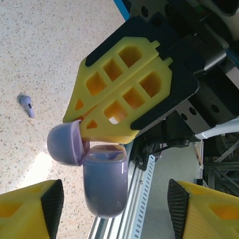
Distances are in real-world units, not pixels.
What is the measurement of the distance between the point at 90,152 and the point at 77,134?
1.1 cm

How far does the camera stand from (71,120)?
10.4 cm

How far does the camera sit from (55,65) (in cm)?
33.7

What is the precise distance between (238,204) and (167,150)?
61.2 cm

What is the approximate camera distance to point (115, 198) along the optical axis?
0.085 m

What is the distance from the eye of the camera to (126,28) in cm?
10.2

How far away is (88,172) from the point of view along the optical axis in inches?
3.31

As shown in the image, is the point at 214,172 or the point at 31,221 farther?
the point at 214,172

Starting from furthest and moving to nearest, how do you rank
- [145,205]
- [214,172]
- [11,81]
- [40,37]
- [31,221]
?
[214,172] > [145,205] > [40,37] > [11,81] > [31,221]

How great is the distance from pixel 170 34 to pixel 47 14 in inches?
12.72

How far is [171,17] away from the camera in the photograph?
0.104 metres

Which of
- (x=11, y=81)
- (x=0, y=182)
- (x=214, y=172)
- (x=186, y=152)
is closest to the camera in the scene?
(x=0, y=182)

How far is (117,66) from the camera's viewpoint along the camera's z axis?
10.3 cm

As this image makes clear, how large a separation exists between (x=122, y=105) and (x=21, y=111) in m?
0.228

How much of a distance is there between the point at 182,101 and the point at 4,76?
0.261 metres

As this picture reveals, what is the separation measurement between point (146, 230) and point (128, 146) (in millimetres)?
219

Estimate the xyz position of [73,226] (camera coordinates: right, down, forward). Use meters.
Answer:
(-0.075, 0.178, 0.316)

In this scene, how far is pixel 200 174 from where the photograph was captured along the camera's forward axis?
92.8 centimetres

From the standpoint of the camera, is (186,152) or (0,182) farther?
(186,152)

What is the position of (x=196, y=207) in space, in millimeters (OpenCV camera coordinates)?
(26, 30, 66)

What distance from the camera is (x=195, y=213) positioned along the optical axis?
66mm

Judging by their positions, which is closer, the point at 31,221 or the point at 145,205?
the point at 31,221

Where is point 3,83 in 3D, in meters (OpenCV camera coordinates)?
(-0.161, -0.049, 0.261)
